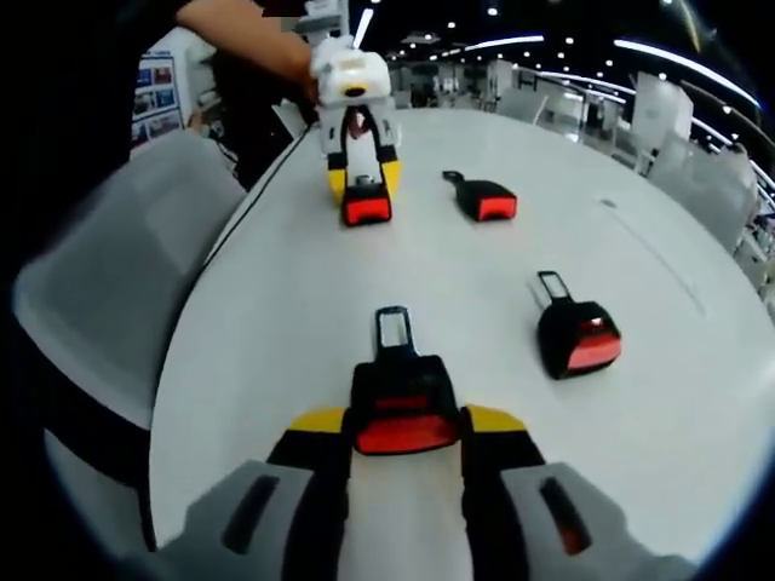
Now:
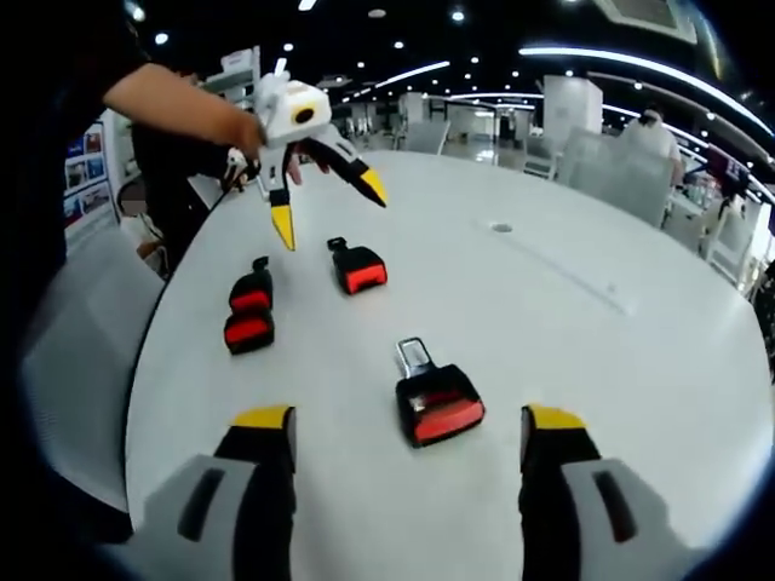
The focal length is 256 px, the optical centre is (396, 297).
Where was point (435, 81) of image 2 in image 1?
[527, 54]
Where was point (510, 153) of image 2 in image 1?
[595, 141]
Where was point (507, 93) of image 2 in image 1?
[599, 81]
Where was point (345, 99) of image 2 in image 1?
[433, 57]
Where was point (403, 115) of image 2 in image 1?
[493, 81]
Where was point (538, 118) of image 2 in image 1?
[628, 112]
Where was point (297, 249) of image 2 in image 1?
[408, 175]
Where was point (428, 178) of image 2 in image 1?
[529, 142]
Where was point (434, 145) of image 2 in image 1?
[528, 115]
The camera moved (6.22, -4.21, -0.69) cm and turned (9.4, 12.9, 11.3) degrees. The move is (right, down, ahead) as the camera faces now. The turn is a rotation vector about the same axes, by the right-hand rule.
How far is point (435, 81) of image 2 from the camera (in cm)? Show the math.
Same point in image 1: (527, 54)
Lens distortion: too large to triangulate
Depth by eye ≈ 455.6 cm
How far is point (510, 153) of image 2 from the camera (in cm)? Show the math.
Same point in image 1: (595, 141)
Lens distortion: too large to triangulate
Depth by eye ≈ 432.5 cm
